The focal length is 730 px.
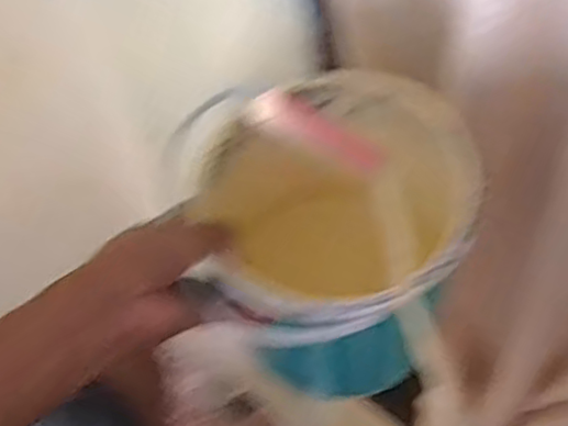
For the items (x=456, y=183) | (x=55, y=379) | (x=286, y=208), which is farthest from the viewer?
(x=286, y=208)

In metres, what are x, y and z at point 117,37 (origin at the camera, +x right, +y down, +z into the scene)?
(-0.264, -0.277, 1.159)

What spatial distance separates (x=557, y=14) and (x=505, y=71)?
62 mm

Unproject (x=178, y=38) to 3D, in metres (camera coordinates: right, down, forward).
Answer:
(-0.161, -0.266, 1.115)

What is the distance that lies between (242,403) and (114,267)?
8.051ft

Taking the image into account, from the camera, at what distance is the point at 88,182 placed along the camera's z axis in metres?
1.189

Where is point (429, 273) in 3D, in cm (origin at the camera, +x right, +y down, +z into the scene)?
(8.8, 3.7, 44.0)

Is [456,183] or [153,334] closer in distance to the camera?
[153,334]

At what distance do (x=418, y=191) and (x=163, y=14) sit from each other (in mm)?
724

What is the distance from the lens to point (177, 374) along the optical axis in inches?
108.41

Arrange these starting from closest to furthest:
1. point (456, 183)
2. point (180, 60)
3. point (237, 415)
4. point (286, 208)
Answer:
point (456, 183) < point (286, 208) < point (180, 60) < point (237, 415)

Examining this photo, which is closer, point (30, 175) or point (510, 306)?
point (510, 306)

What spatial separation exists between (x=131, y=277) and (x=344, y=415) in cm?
231.1

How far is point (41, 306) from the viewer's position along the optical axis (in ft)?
1.273

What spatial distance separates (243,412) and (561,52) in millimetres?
2418

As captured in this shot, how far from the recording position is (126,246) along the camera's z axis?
0.406m

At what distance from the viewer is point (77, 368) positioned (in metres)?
0.390

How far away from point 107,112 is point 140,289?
2.711ft

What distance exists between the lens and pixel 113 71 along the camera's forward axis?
117.0 cm

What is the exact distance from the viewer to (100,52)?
1.166 metres

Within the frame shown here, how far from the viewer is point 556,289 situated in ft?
2.274

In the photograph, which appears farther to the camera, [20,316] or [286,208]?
[286,208]

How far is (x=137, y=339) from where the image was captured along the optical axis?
1.324ft
